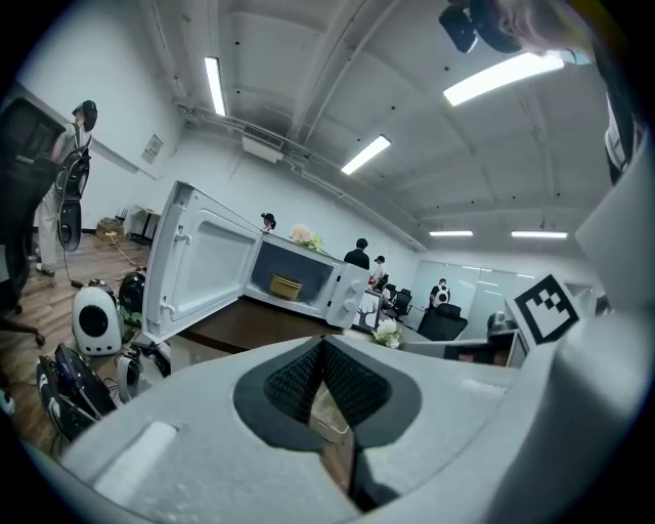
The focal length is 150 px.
Tell me which of the point at (303, 177) and the point at (411, 370) is more distant from the lens.
Answer:
the point at (303, 177)
Tell me the distance between the camera and the point at (384, 198). I need it in m.
Answer:
3.87 m
Estimate how far from the lens the point at (207, 251) is. I need it in m.
Answer:
0.25 m
I need the actual distance from the point at (364, 368) to the point at (411, 264), not the on-screen one. I need it in m.
Answer:
6.13 m
